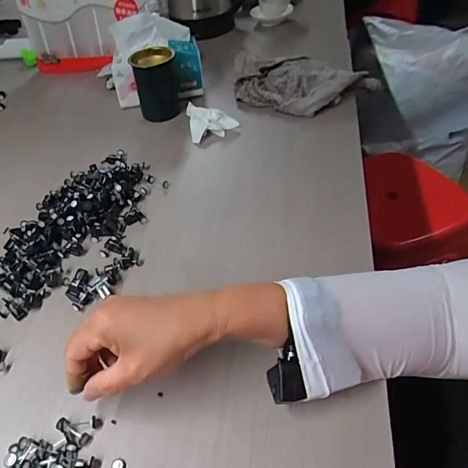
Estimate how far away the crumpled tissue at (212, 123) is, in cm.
64.7
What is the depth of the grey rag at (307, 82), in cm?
65.8
